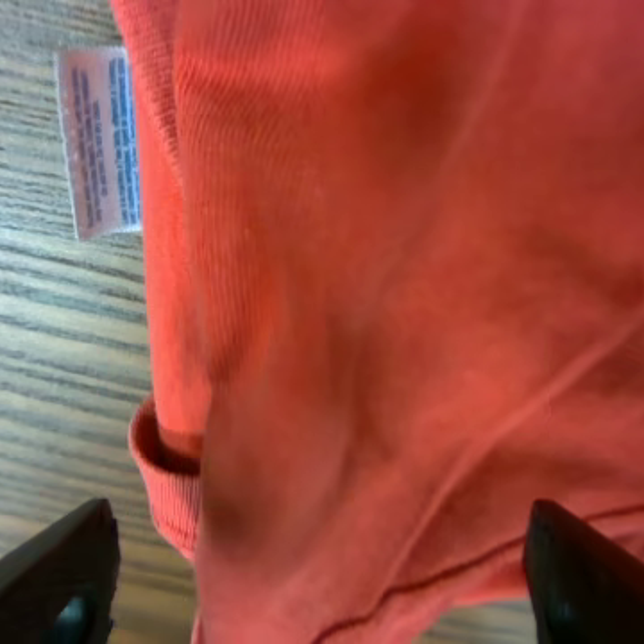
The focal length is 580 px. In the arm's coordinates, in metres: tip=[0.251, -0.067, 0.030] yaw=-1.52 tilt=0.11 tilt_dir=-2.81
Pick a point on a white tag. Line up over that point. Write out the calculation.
White tag: pixel (93, 70)
Going straight down, the gripper lands at: (317, 392)
Error right in the image ≈ -0.037 m
Error up in the image ≈ 0.063 m
Image right, in the arm's axes = (cos(yaw), sin(yaw)) = (cos(-1.52), sin(-1.52)) = (0.051, -0.999)
Image up, in the arm's axes = (-sin(yaw), cos(yaw)) = (0.999, 0.051)
Move = error right × image right + error up × image up = -0.037 × (0.051, -0.999) + 0.063 × (0.999, 0.051) = (0.061, 0.040) m
New position = tip + move = (0.251, -0.067) + (0.061, 0.040) = (0.312, -0.027) m
Length of the move = √(0.061² + 0.040²) = 0.073 m
Lined up already (within 0.02 m)? 0.073 ≥ 0.02, so no
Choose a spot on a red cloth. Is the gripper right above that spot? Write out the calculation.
Red cloth: pixel (523, 242)
Going straight down, the gripper lands at: (317, 392)
Error right in the image ≈ 0.042 m
Error up in the image ≈ 0.032 m
Image right, in the arm's axes = (cos(yaw), sin(yaw)) = (cos(-1.52), sin(-1.52)) = (0.051, -0.999)
Image up, in the arm's axes = (-sin(yaw), cos(yaw)) = (0.999, 0.051)
Move = error right × image right + error up × image up = 0.042 × (0.051, -0.999) + 0.032 × (0.999, 0.051) = (0.034, -0.040) m
New position = tip + move = (0.251, -0.067) + (0.034, -0.040) = (0.285, -0.107) m
Length of the move = √(0.034² + (-0.040)²) = 0.052 m
Lined up (within 0.02 m)? 0.052 ≥ 0.02, so no
